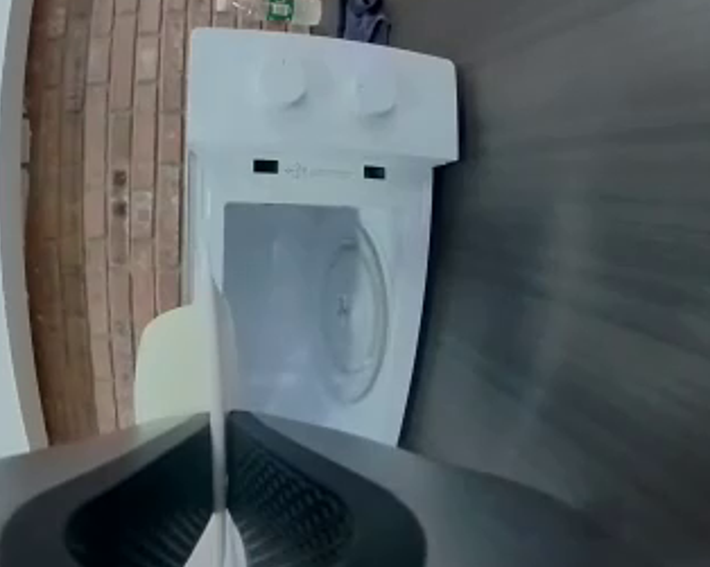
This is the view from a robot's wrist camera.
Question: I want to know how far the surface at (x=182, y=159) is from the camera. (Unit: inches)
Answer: Approx. 25.5 inches

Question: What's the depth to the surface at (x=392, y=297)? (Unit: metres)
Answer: Approx. 0.369 metres

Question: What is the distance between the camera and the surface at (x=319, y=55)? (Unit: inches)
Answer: Approx. 9.5 inches

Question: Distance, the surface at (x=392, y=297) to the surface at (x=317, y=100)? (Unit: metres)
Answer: Approx. 0.207 metres

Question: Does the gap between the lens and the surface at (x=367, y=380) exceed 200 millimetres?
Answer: Yes

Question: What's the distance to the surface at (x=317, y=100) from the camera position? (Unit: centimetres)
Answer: Approx. 25.0 centimetres

